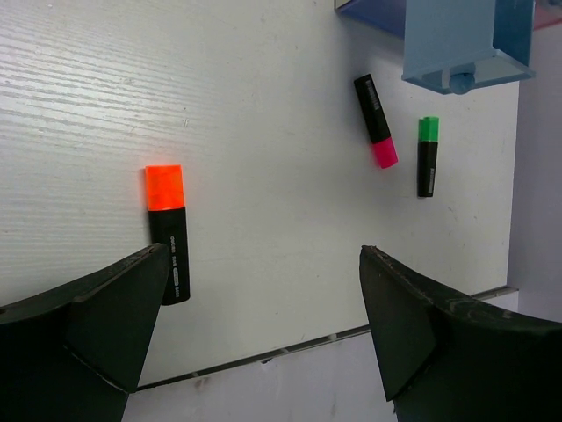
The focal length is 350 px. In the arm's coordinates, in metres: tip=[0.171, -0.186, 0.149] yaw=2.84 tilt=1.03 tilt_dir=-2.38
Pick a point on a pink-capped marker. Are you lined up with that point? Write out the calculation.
Pink-capped marker: pixel (383, 149)
Where the gripper would land if lowered vertically: (159, 232)
Error right in the image ~ 0.252 m
Error up in the image ~ 0.081 m
Image right, in the arm's axes = (cos(yaw), sin(yaw)) = (cos(2.84), sin(2.84)) = (-0.955, 0.297)
Image up, in the arm's axes = (-sin(yaw), cos(yaw)) = (-0.297, -0.955)
Move = error right * image right + error up * image up = 0.252 * (-0.955, 0.297) + 0.081 * (-0.297, -0.955) = (-0.265, -0.003) m
Target = tip + move = (0.171, -0.186) + (-0.265, -0.003) = (-0.094, -0.189) m
Distance to move = sqrt((-0.265)**2 + (-0.003)**2) = 0.265 m
Lined up (within 0.02 m)? 0.265 >= 0.02, so no
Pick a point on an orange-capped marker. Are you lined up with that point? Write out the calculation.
Orange-capped marker: pixel (164, 180)
Where the gripper would land if lowered vertically: (159, 232)
Error right in the image ~ 0.003 m
Error up in the image ~ 0.037 m
Image right, in the arm's axes = (cos(yaw), sin(yaw)) = (cos(2.84), sin(2.84)) = (-0.955, 0.297)
Image up, in the arm's axes = (-sin(yaw), cos(yaw)) = (-0.297, -0.955)
Move = error right * image right + error up * image up = 0.003 * (-0.955, 0.297) + 0.037 * (-0.297, -0.955) = (-0.014, -0.034) m
Target = tip + move = (0.171, -0.186) + (-0.014, -0.034) = (0.157, -0.220) m
Distance to move = sqrt((-0.014)**2 + (-0.034)**2) = 0.037 m
Lined up (within 0.02 m)? 0.037 >= 0.02, so no
